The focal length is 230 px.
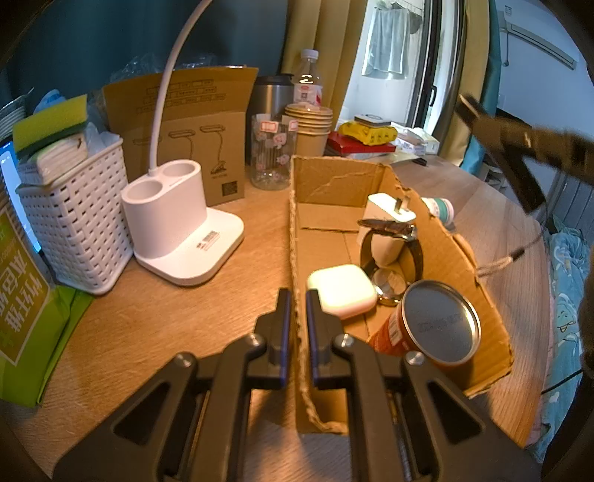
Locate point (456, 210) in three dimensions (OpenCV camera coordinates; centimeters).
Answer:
(29.7, -5.3, 34.2)

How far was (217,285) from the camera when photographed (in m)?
0.185

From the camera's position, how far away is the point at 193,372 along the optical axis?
0.206 feet

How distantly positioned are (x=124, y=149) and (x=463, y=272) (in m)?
0.320

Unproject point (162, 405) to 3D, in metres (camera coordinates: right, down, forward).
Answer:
(-0.040, 0.050, 0.045)

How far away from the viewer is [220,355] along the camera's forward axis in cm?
7.6

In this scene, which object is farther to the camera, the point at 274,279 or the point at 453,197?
the point at 453,197

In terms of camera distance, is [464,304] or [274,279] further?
[274,279]

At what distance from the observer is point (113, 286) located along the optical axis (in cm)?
16.1

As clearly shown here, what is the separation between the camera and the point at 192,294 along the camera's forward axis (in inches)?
6.85

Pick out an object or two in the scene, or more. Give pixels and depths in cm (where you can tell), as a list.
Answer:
- water bottle [306,91]
- orange tin can [438,327]: 9.4 cm
- white earbud case [340,291]: 16.0 cm
- green bag [26,292]
- white charger plug [388,211]: 19.1 cm
- white basket [74,222]

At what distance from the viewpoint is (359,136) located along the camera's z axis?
1.448 ft

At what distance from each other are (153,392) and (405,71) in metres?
2.038

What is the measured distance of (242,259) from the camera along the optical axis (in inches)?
8.34

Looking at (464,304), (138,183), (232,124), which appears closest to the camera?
(464,304)

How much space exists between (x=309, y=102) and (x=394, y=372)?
1.347 feet

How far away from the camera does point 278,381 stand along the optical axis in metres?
0.068

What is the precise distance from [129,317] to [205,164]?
0.185m
